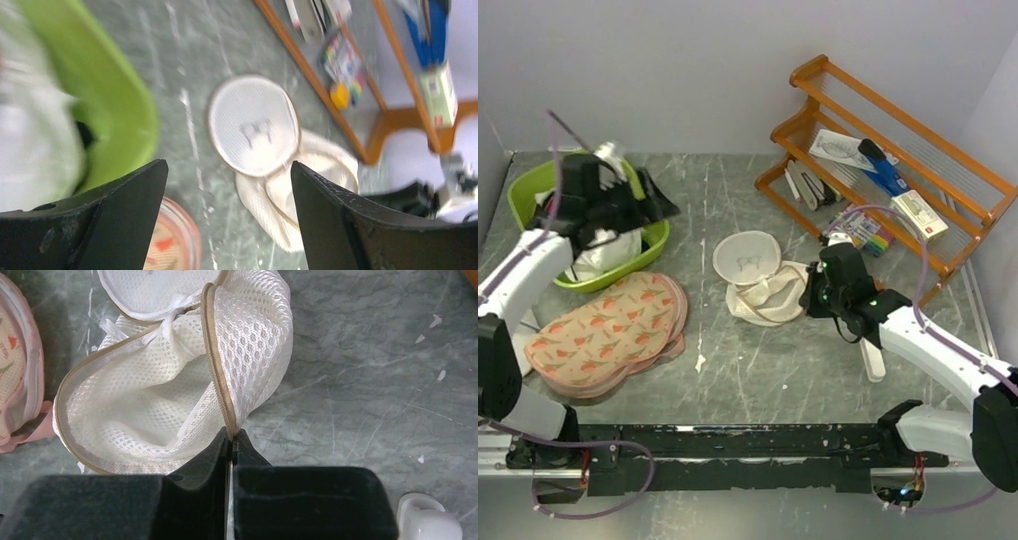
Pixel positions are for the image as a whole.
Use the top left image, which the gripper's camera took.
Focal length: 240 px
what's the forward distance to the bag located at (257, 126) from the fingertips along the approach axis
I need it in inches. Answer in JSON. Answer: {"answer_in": 7.2}
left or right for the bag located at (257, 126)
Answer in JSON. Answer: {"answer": "right"}
